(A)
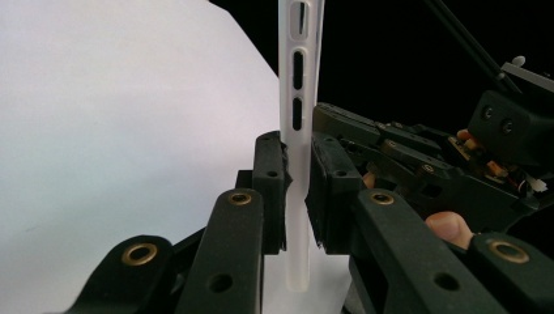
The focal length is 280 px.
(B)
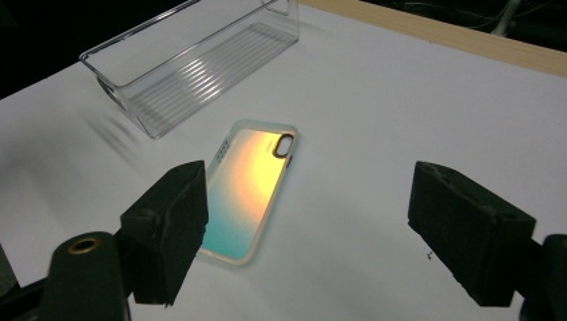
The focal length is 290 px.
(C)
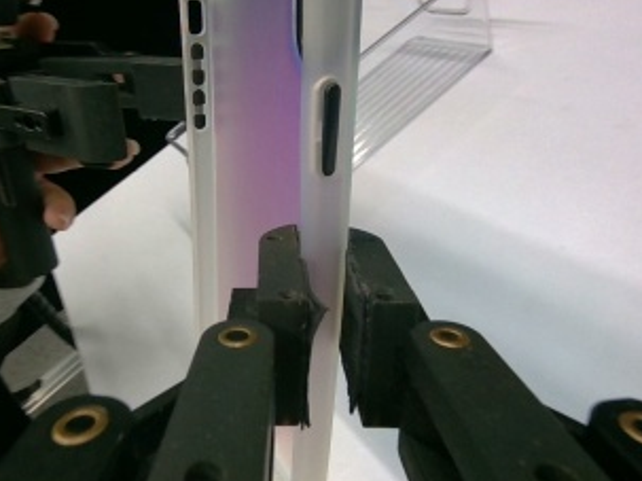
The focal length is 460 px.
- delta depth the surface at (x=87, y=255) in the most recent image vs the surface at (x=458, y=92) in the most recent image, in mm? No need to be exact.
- About 61 mm.
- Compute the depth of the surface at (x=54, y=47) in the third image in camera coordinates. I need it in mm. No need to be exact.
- About 195 mm.
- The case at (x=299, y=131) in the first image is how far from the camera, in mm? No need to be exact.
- About 102 mm.
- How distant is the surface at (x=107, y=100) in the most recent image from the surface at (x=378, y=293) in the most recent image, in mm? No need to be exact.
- About 99 mm.
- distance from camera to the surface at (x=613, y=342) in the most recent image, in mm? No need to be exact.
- About 208 mm.
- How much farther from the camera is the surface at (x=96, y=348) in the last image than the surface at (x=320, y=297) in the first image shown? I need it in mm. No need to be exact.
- 48 mm.
